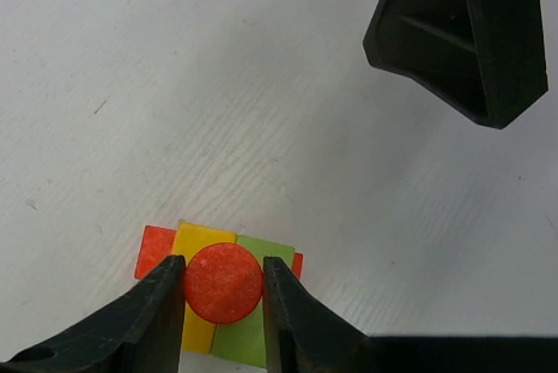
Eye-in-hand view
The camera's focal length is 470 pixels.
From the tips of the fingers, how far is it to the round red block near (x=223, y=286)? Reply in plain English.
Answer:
Measured at the fingertips, my distance to the round red block near (x=223, y=286) is 4 millimetres.
